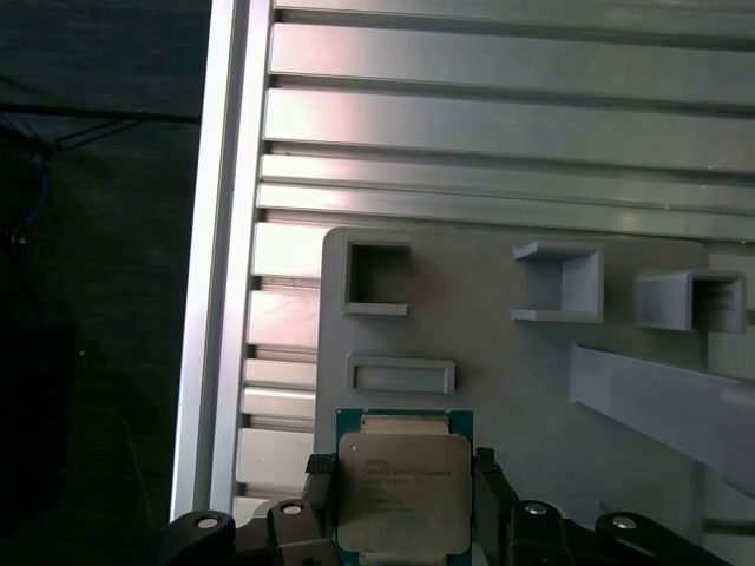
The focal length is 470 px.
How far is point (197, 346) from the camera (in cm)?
27.2
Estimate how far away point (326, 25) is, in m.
0.278
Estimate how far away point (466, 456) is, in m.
0.150
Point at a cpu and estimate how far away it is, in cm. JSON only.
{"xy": [405, 488], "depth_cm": 14.9}
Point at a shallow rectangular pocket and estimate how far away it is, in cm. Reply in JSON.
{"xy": [400, 375], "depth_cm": 25.2}
